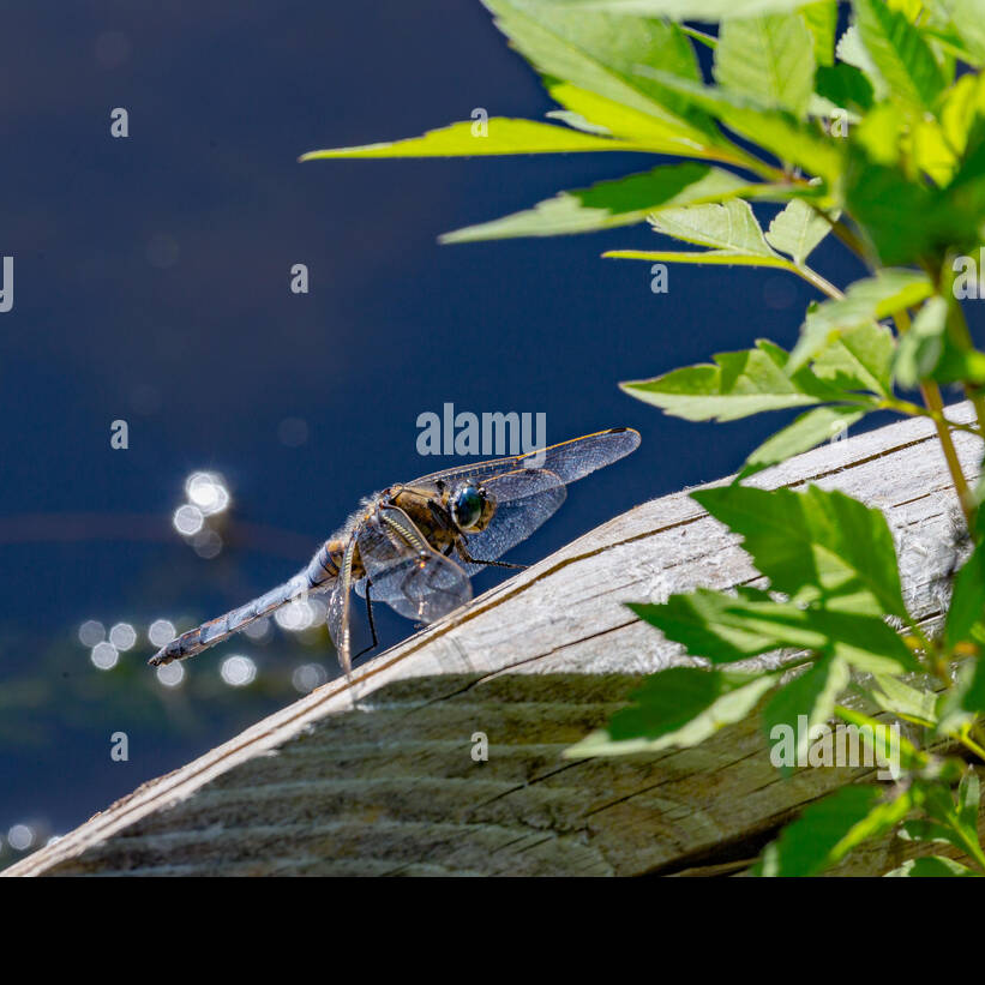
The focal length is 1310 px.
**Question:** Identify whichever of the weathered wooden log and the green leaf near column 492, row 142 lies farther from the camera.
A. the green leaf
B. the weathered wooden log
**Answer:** B

